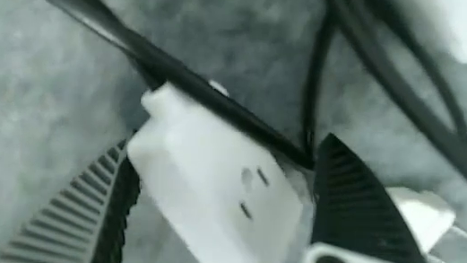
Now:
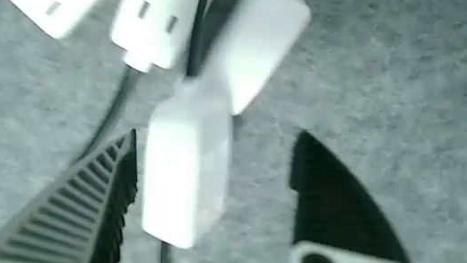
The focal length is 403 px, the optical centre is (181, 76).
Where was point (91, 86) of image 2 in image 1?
out of view
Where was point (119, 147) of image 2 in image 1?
on the gripper
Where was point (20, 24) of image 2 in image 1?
out of view
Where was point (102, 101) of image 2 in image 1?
out of view
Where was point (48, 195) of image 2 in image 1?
on the gripper
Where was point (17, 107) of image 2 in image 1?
out of view
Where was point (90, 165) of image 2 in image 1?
on the gripper
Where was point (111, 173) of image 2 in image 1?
on the gripper
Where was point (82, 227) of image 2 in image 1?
on the gripper
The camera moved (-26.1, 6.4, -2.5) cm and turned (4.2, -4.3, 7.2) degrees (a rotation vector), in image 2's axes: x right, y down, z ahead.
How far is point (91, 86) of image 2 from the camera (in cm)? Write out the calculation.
In image 1: out of view, so can't triangulate
Depth by eye ≈ 18.8 cm
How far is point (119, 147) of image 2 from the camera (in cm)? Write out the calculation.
In image 1: it moves with the camera, so can't triangulate
Depth by eye ≈ 11.8 cm
